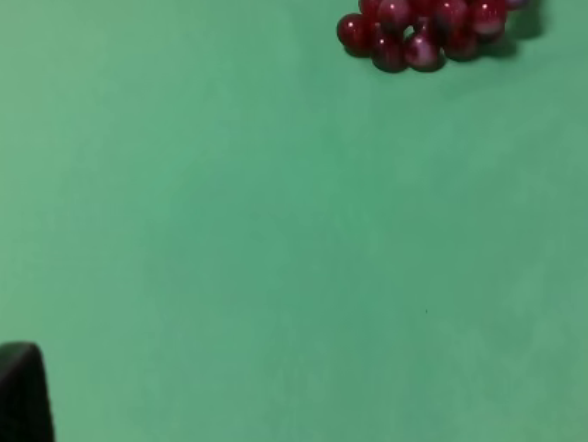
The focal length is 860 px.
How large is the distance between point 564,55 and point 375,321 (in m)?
0.190

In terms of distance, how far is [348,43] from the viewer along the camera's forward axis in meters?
0.436

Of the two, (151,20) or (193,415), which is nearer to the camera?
(193,415)

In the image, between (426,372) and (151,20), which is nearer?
(426,372)

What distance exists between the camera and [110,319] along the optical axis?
0.365 meters

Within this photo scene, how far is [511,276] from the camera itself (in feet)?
1.210

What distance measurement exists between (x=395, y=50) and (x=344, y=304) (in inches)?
5.65

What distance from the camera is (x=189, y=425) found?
0.336 metres

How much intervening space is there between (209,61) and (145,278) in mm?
136

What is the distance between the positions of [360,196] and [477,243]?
0.189 feet

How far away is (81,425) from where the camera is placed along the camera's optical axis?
339mm

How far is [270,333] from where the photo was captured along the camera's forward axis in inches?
14.09

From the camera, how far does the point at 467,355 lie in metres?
0.348

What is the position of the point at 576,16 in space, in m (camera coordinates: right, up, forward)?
(0.154, 0.112, 0.465)

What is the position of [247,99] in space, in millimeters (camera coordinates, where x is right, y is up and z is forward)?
(-24, 62, 437)

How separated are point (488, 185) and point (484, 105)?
52mm

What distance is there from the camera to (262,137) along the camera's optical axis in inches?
16.60

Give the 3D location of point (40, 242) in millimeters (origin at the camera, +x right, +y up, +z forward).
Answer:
(-114, -9, 391)

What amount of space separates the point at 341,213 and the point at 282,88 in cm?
8.6

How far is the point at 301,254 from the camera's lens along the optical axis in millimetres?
380
